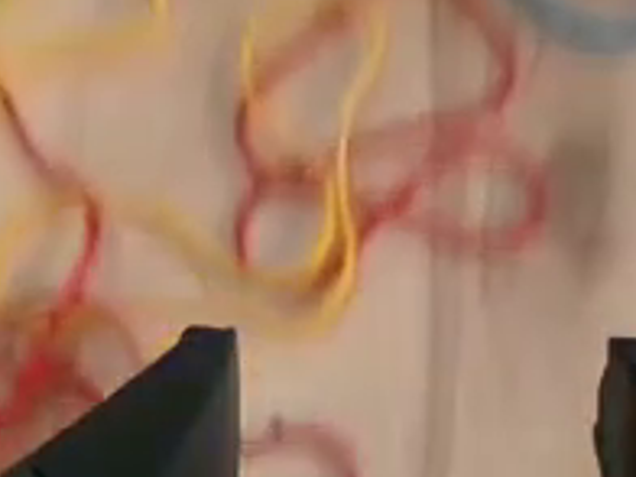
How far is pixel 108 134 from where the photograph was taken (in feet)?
0.776

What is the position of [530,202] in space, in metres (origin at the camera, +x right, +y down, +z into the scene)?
(0.045, -0.008, 0.219)

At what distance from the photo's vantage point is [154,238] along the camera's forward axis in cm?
22.3

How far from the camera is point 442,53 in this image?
23.7 centimetres

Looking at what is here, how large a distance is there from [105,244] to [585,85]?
0.362 ft

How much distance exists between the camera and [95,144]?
0.235 metres

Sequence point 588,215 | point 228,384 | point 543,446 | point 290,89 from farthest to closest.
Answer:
point 290,89 > point 588,215 > point 543,446 > point 228,384

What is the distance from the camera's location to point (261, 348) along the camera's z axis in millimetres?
210

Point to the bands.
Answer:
(248, 154)

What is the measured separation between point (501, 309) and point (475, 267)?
10mm

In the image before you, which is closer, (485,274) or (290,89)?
(485,274)

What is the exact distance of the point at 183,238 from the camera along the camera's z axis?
8.77 inches

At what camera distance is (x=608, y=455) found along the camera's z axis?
0.101 m

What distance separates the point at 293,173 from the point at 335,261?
23 mm

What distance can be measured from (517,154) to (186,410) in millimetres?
153

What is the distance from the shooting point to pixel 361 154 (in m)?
0.228

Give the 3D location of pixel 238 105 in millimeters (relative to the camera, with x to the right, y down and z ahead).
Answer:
(-18, -30, 236)

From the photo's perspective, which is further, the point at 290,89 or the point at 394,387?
the point at 290,89
